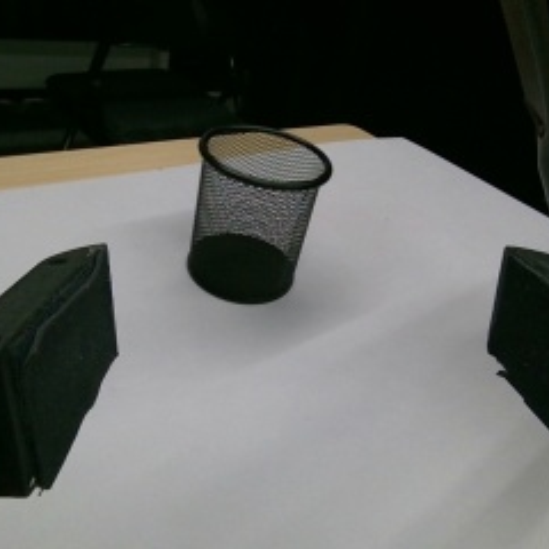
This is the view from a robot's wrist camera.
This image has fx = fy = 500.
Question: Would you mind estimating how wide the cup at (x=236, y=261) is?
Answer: Roughly 2.9 inches

